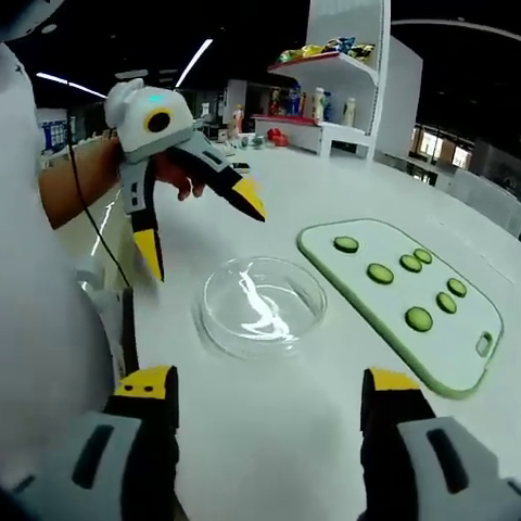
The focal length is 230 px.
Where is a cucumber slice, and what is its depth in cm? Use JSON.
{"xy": [418, 319], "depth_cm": 17.9}
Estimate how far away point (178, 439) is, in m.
0.100
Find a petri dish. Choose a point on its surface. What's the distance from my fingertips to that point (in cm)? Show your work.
Where the fingertips would meet: pixel (288, 355), depth ≈ 12.8 cm
Petri dish: pixel (262, 303), depth ≈ 20.3 cm
Ahead = object depth - fingertip depth = 20.3 - 12.8 = 7.5 cm
Right of the fingertips ≈ -1.8 cm
Down from the fingertips ≈ -1.8 cm
Straight-line distance = √(ahead² + right² + down²) = √(7.5² + (-1.8)² + (-1.8)²) = 7.9 cm
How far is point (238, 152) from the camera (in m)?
0.837
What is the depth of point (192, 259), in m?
0.248
